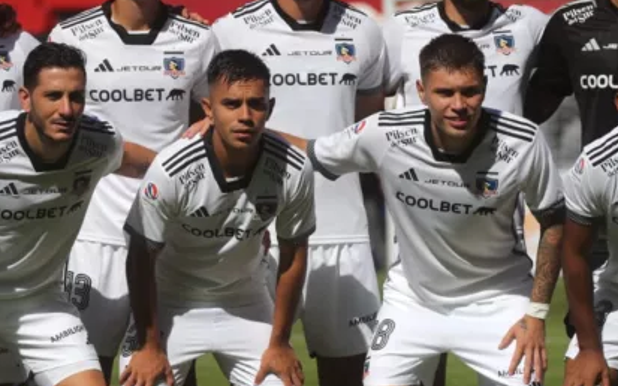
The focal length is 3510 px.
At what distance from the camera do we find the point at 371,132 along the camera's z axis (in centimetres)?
1418

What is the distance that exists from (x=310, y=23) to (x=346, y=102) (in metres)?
0.40

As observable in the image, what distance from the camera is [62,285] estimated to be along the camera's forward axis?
47.3 ft

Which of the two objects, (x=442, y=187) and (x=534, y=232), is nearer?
(x=442, y=187)

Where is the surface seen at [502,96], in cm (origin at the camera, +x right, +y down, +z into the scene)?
(84, -42, 1532)

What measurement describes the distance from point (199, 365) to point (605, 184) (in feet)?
57.3

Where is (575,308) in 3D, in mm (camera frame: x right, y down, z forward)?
(1048, 457, 13845)

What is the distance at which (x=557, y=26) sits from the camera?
15211 mm

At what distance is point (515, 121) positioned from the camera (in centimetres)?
1406

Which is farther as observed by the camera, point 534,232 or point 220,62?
point 534,232

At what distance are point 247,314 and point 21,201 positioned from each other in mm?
1259

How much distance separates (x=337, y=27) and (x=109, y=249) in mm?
1399

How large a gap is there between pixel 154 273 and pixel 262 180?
0.64 metres

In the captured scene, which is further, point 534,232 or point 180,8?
point 534,232

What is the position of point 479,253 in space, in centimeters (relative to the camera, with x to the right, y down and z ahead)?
(69, 25, 1432)

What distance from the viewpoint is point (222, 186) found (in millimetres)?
13998

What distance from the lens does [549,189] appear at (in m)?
14.0

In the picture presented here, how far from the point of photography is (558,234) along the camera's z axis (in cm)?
1403

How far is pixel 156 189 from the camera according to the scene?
1393 centimetres

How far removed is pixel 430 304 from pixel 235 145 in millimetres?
1182

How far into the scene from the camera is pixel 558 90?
1554cm
